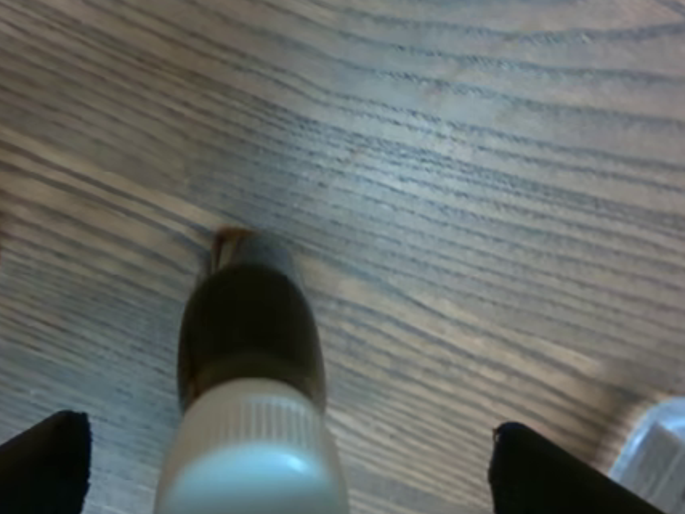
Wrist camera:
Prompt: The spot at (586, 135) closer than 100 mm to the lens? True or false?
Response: false

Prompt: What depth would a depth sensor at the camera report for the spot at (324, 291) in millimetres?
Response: 182 mm

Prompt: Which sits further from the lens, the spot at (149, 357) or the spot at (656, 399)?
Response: the spot at (656, 399)

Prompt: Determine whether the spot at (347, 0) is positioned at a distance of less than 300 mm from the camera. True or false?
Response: true

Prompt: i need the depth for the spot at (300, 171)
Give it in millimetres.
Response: 173 mm

